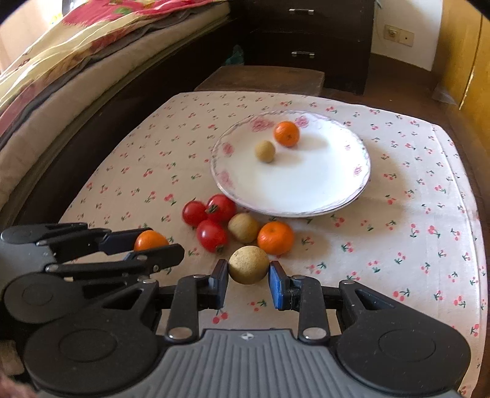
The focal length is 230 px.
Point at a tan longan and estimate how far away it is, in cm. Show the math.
Position in the image: (249, 264)
Opposite edges: (249, 245), (249, 284)
Span in pixels = 284 − 245 = 39 px
Actual span ≈ 2.4 cm
Distance = focal length × actual span ÷ span in pixels = 230 × 2.4 ÷ 39 = 14.2 cm
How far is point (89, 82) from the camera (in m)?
0.291
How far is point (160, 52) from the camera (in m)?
0.446
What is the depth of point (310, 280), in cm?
9.5
